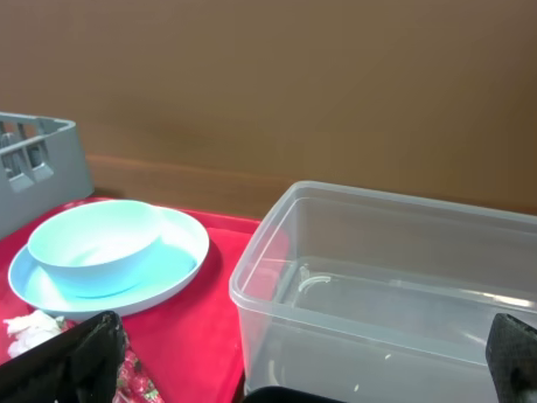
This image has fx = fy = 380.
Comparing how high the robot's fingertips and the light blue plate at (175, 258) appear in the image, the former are lower.
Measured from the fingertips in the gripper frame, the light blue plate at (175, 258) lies 13.9 cm left, 15.8 cm down and 26.0 cm forward.
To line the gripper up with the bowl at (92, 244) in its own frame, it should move 23.5 cm left and 15.3 cm down.
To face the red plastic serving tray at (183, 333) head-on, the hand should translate 10.5 cm left and 17.2 cm down.
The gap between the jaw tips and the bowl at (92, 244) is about 39.4 cm.
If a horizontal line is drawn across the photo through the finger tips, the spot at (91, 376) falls below it.
